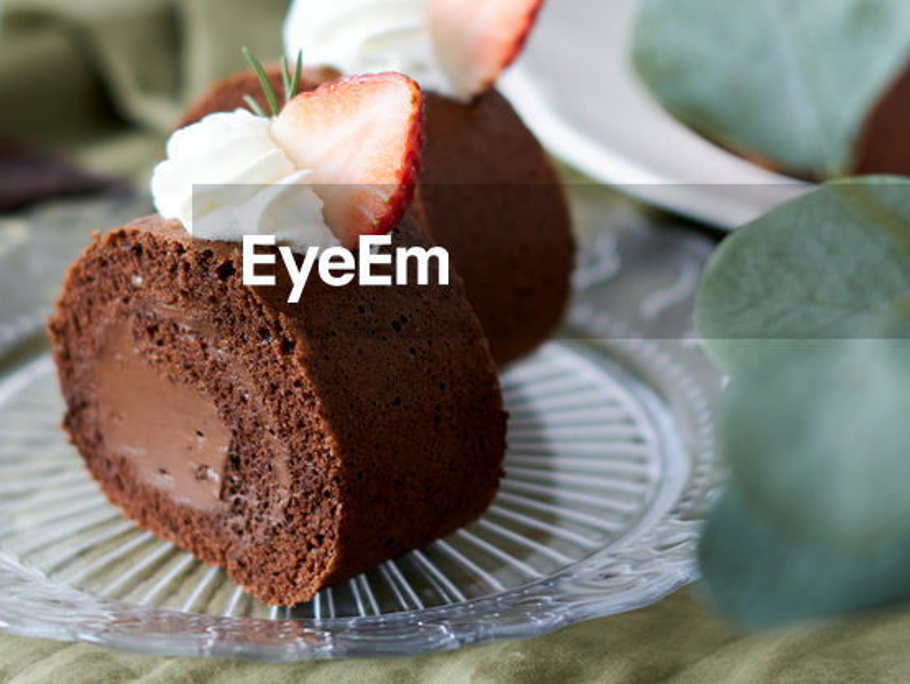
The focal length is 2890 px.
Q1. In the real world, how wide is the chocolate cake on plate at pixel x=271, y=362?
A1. approx. 0.083 m

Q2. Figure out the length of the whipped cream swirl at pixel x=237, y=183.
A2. approx. 0.036 m

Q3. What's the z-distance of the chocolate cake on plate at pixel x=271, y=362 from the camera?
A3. approx. 0.564 m

